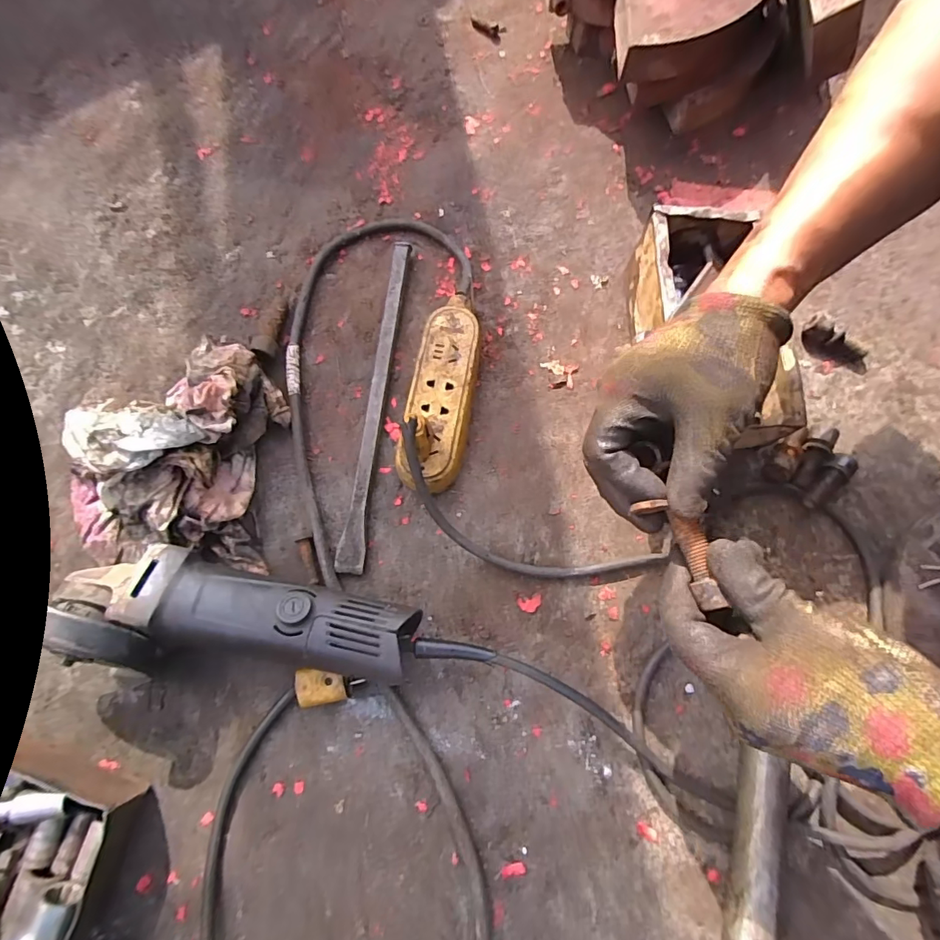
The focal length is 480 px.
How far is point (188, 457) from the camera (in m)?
0.37
